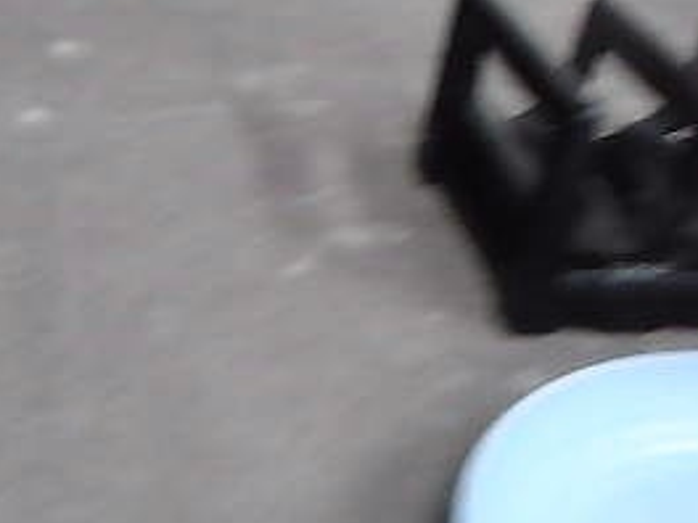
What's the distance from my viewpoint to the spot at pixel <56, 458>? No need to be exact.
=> 0.30 m.
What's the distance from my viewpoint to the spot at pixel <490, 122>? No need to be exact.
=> 0.44 m.
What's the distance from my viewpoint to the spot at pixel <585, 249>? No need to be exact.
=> 0.39 m.
